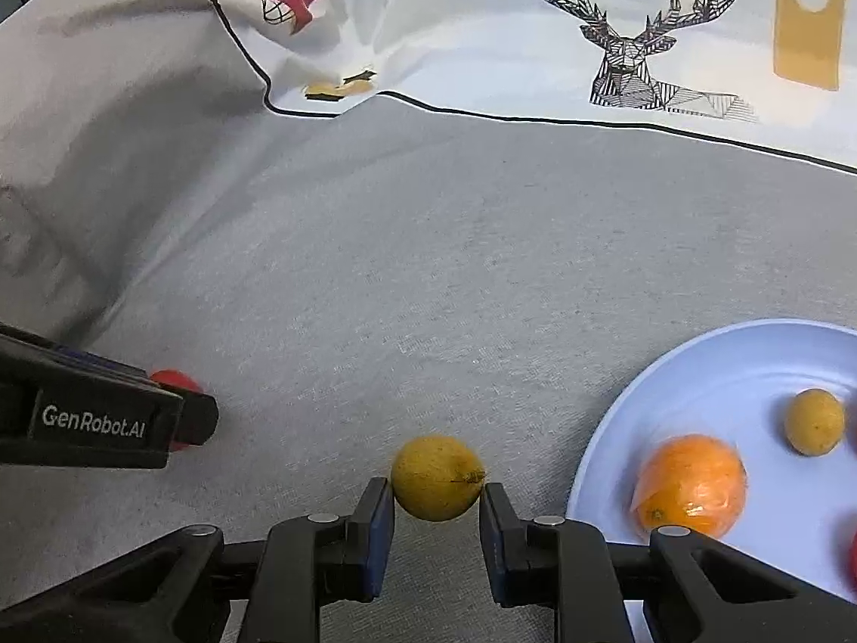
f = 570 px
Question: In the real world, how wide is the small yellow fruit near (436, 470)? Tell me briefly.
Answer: To fit around the small yellow fruit near (436, 470), the fingers should spread 2.4 cm.

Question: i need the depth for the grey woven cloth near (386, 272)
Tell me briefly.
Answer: The grey woven cloth near (386, 272) appears at a camera distance of 28.5 cm.

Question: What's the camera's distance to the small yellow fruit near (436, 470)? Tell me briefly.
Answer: The small yellow fruit near (436, 470) is at a depth of 14.4 cm.

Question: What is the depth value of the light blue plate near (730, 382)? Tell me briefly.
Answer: From the lens, the light blue plate near (730, 382) is about 21.1 cm away.

